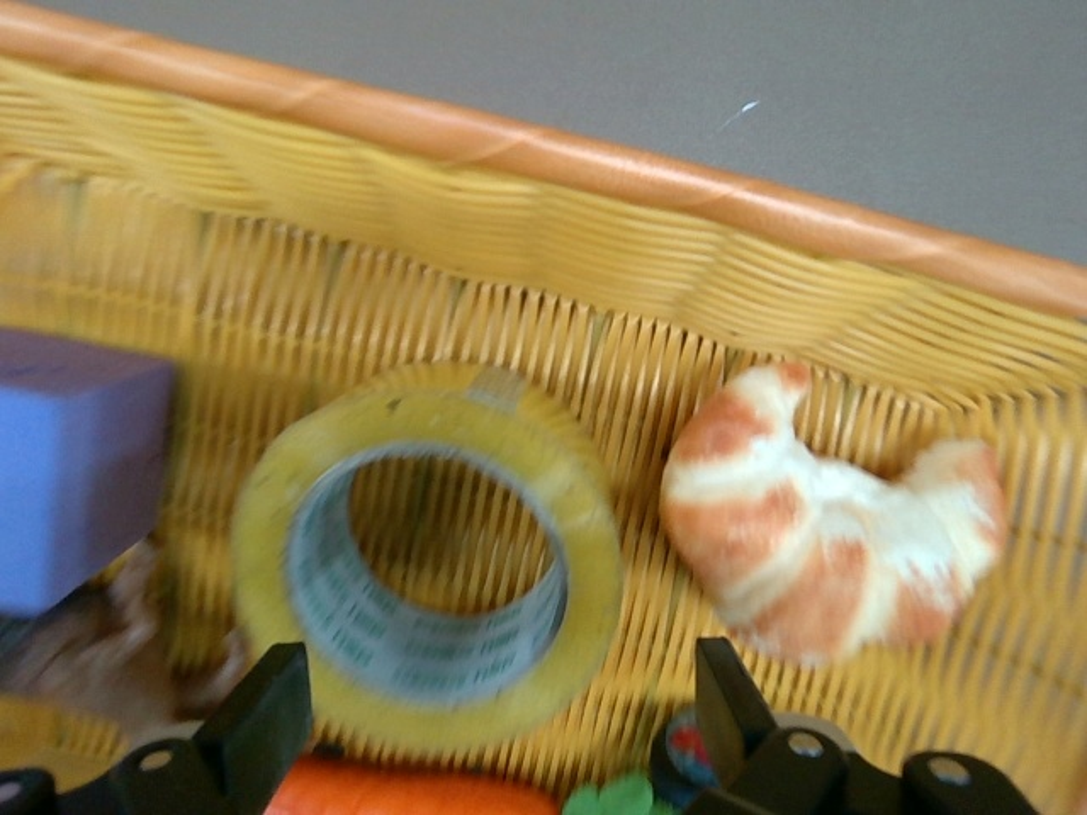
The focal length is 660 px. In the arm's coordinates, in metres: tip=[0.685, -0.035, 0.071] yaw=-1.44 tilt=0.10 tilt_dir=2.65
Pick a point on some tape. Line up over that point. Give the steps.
Tape: at (416, 678)
Going straight down, the gripper lands at: (525, 542)
Gap right in the image ~ -0.030 m
Gap up in the image ~ -0.025 m
Image right, in the arm's axes = (cos(yaw), sin(yaw)) = (cos(-1.44), sin(-1.44)) = (0.130, -0.991)
Image up, in the arm's axes = (-sin(yaw), cos(yaw)) = (0.991, 0.130)
Move = gap right * image right + gap up * image up = -0.030 * (0.130, -0.991) + (-0.025) * (0.991, 0.130) = (-0.029, 0.026) m
Goal = tip + move = (0.685, -0.035) + (-0.029, 0.026) = (0.656, -0.009) m
Distance to move = sqrt((-0.029)**2 + 0.026**2) = 0.039 m
Already lined up (within 0.02 m)? 0.039 >= 0.02, so no
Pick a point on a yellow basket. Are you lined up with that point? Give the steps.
Yellow basket: at (292, 233)
Going straight down, the gripper lands at: (525, 542)
Gap right in the image ~ -0.072 m
Gap up in the image ~ 0.106 m
Image right, in the arm's axes = (cos(yaw), sin(yaw)) = (cos(-1.44), sin(-1.44)) = (0.130, -0.991)
Image up, in the arm's axes = (-sin(yaw), cos(yaw)) = (0.991, 0.130)
Move = gap right * image right + gap up * image up = -0.072 * (0.130, -0.991) + 0.106 * (0.991, 0.130) = (0.096, 0.085) m
Goal = tip + move = (0.685, -0.035) + (0.096, 0.085) = (0.781, 0.050) m
Distance to move = sqrt(0.096**2 + 0.085**2) = 0.128 m
Lined up (within 0.02 m)? 0.128 >= 0.02, so no
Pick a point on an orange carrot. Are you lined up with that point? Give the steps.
Orange carrot: at (318, 788)
Going straight down, the gripper lands at: (525, 542)
Gap right in the image ~ -0.076 m
Gap up in the image ~ -0.090 m
Image right, in the arm's axes = (cos(yaw), sin(yaw)) = (cos(-1.44), sin(-1.44)) = (0.130, -0.991)
Image up, in the arm's axes = (-sin(yaw), cos(yaw)) = (0.991, 0.130)
Move = gap right * image right + gap up * image up = -0.076 * (0.130, -0.991) + (-0.090) * (0.991, 0.130) = (-0.099, 0.064) m
Goal = tip + move = (0.685, -0.035) + (-0.099, 0.064) = (0.586, 0.029) m
Distance to move = sqrt((-0.099)**2 + 0.064**2) = 0.118 m
Lined up (within 0.02 m)? 0.118 >= 0.02, so no
